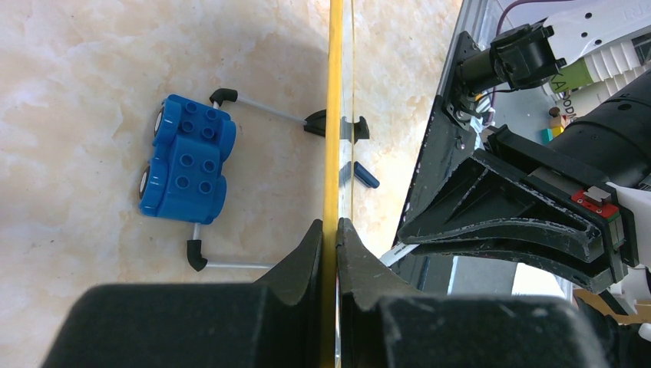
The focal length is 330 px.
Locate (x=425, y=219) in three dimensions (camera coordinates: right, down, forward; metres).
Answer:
(0.070, 0.026, 0.244)

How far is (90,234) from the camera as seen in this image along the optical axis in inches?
8.79

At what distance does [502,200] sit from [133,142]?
0.871 feet

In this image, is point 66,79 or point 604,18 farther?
point 604,18

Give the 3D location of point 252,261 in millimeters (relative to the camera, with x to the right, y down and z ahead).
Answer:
(-69, 68, 294)

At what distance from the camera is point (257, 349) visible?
38mm

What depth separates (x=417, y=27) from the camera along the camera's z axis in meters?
0.525

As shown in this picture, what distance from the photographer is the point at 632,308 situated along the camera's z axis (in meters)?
0.876

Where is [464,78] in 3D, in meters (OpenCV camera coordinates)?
(0.224, -0.176, 0.552)

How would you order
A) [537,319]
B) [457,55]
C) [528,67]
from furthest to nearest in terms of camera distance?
1. [457,55]
2. [528,67]
3. [537,319]

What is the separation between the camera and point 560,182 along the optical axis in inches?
7.10

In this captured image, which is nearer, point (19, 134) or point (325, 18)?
point (19, 134)

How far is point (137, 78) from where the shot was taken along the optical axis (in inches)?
10.09

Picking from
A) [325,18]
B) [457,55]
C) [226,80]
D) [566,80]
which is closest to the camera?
[226,80]

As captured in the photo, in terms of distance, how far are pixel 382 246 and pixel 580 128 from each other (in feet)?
0.797

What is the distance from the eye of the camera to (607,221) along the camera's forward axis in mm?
155

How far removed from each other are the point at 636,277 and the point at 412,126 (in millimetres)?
888

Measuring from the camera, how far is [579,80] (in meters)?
0.691

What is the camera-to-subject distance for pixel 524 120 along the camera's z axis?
738 mm

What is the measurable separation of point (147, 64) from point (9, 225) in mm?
145

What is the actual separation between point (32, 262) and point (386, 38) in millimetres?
453

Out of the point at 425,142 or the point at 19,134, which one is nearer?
the point at 19,134

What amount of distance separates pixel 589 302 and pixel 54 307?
114.6 centimetres
